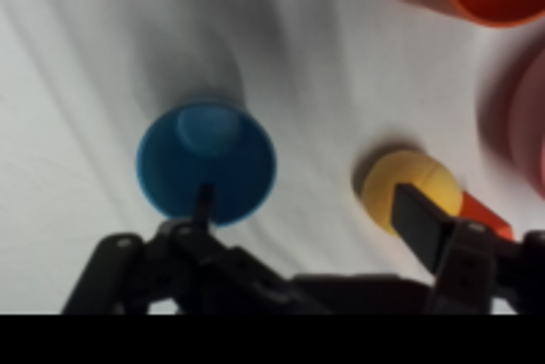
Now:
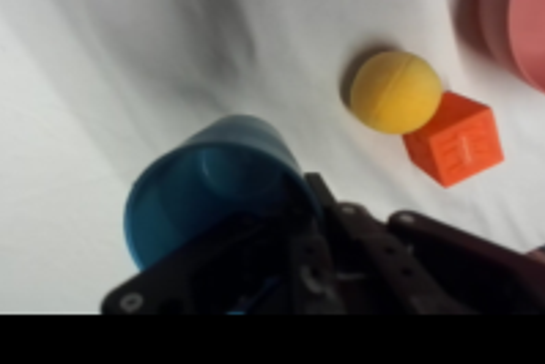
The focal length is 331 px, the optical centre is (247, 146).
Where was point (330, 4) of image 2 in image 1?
[353, 96]
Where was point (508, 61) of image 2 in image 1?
[536, 184]
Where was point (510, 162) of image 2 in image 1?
hidden
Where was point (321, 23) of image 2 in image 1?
[342, 113]
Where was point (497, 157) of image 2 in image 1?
hidden
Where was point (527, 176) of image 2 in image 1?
hidden
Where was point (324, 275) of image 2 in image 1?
on the gripper
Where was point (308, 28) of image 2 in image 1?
[327, 117]
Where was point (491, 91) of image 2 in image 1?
[510, 197]
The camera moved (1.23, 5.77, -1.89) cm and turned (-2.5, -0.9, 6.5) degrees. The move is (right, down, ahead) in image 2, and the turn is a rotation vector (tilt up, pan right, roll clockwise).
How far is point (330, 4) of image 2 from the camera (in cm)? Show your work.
Same point in image 1: (353, 96)
Lens distortion: small
Without the rotation = (353, 96) rotated by (2.5, 0.9, -6.5) degrees = (352, 69)
Parallax in y = 69 − 4 = 65 px
Pixels from centre = 69 − 146 = -77 px
Depth = (focal length × move down − pixels from centre × move ahead) ÷ parallax = (331 × 5.77 − (-77) × (-1.89)) ÷ 65 = (1909.87 − 145.53) ÷ 65 = 1764.34 ÷ 65 = 27.1 cm
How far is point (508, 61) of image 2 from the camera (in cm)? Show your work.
Same point in image 1: (536, 184)
Lens distortion: small
Without the rotation = (536, 184) rotated by (2.5, 0.9, -6.5) degrees = (546, 136)
Parallax in y = 136 − 61 = 75 px
Pixels from centre = 136 − 146 = -10 px
Depth = (focal length × move down − pixels from centre × move ahead) ÷ parallax = (331 × 5.77 − (-10) × (-1.89)) ÷ 75 = (1909.87 − 18.9) ÷ 75 = 1890.97 ÷ 75 = 25.2 cm
